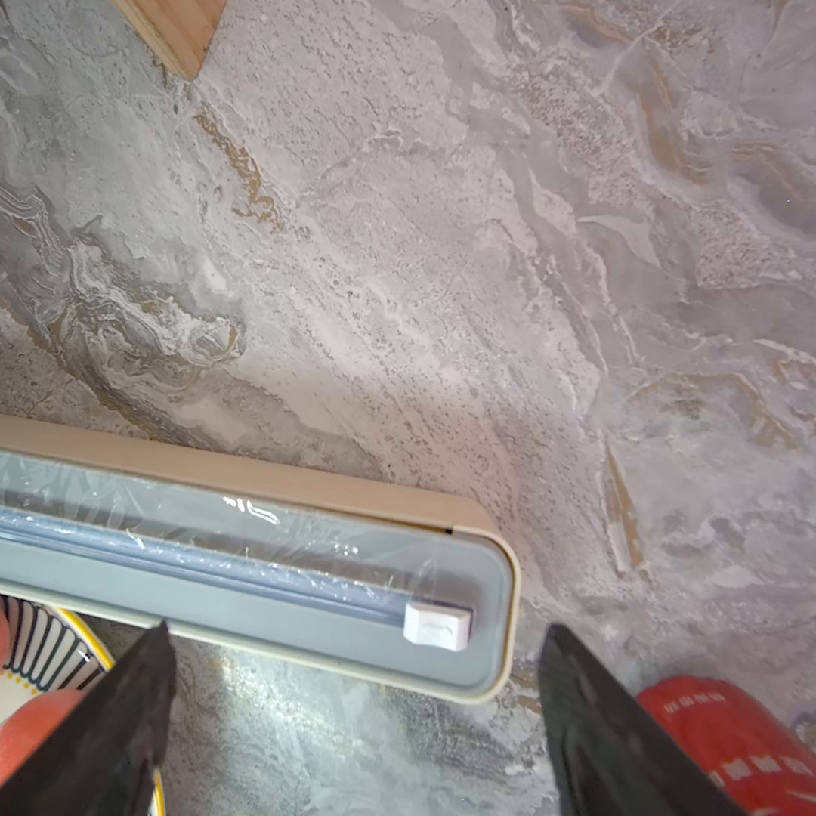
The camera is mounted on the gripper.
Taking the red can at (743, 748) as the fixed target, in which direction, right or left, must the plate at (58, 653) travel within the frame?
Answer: Right
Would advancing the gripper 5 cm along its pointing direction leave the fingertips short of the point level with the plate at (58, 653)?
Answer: Yep
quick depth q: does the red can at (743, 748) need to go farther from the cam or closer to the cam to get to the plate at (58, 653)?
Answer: Farther
